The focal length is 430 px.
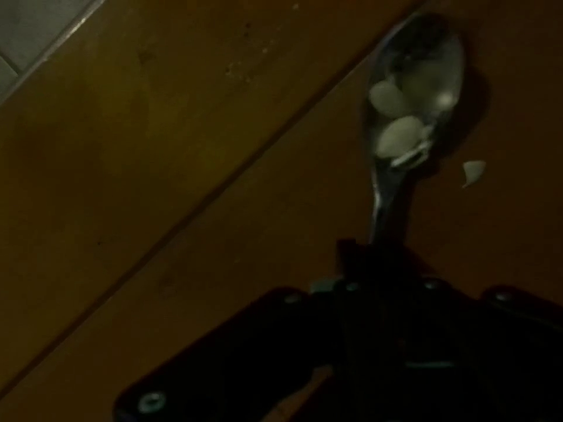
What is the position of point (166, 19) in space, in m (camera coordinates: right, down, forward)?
(-0.043, -0.072, 0.163)

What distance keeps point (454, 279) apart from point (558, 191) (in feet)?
0.174

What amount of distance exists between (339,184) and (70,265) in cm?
11.5

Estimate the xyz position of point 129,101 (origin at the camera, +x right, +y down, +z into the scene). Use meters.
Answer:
(-0.059, -0.042, 0.168)

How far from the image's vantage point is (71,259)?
179 mm

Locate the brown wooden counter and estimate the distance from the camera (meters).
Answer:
[266,234], 0.173 meters

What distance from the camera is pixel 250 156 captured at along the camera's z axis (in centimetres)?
16.9

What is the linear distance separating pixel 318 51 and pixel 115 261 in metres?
0.116

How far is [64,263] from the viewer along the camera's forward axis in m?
0.179

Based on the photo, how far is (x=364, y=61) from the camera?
16.2cm

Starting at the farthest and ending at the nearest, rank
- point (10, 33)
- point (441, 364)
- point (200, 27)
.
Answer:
point (10, 33)
point (200, 27)
point (441, 364)

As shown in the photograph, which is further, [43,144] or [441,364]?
[43,144]

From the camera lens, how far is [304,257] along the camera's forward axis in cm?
17.4

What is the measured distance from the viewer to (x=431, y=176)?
168mm

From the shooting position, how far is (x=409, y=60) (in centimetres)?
15.7

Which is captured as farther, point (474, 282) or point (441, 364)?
point (474, 282)

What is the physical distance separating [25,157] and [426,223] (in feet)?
0.531

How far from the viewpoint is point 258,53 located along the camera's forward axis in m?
0.163
